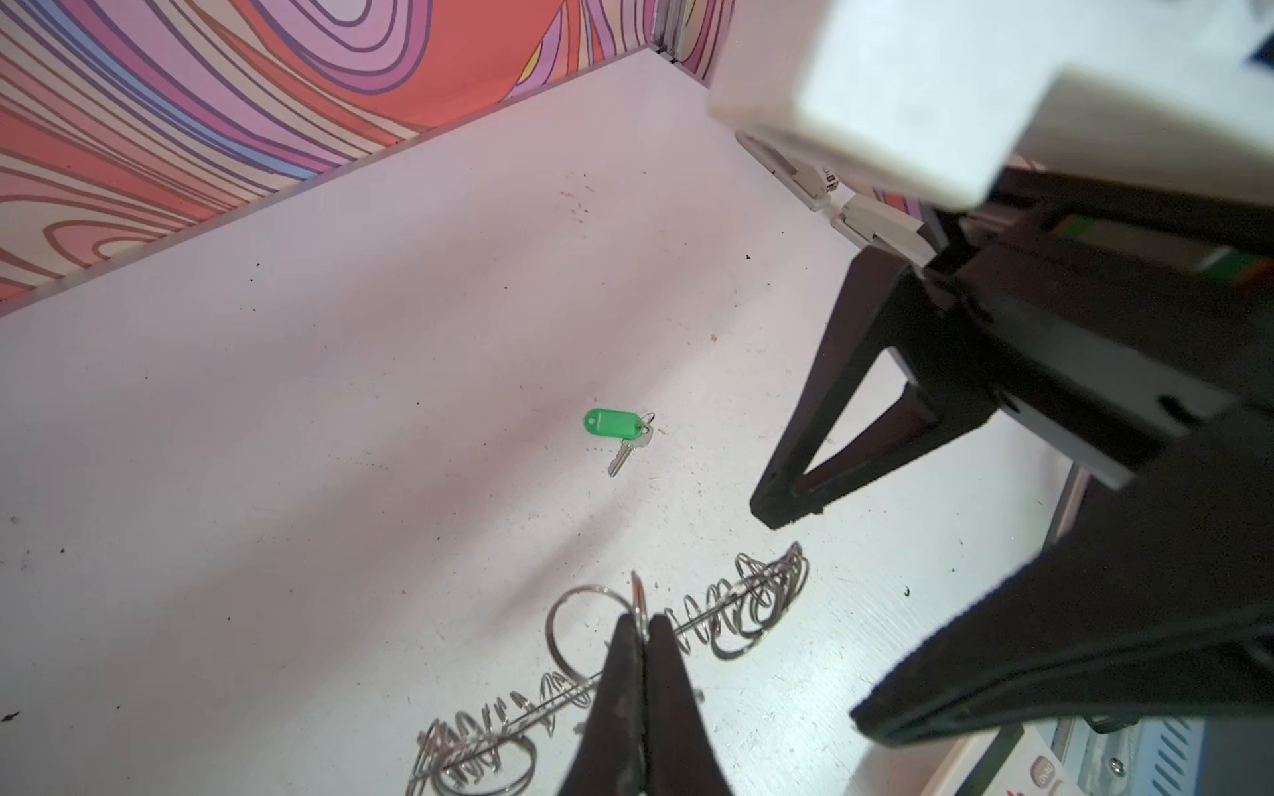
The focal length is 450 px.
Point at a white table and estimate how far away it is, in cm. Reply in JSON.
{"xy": [344, 414], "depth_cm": 34.7}
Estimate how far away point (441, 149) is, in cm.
50.4
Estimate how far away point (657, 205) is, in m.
0.51
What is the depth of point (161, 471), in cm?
31.0
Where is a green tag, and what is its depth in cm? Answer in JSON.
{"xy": [613, 422], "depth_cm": 37.4}
